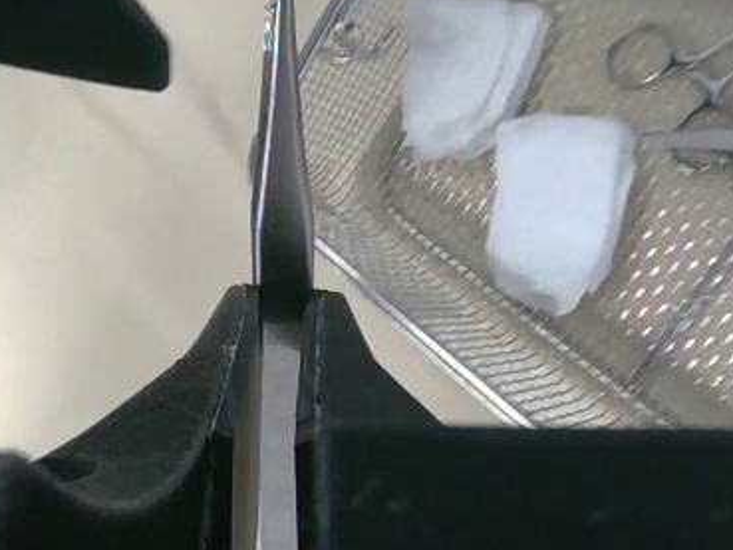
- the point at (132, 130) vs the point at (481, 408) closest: the point at (481, 408)
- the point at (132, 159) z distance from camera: 493 mm
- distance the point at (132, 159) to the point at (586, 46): 269 mm
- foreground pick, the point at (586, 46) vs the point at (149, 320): the point at (586, 46)
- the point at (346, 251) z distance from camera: 385 mm
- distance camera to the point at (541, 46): 362 mm
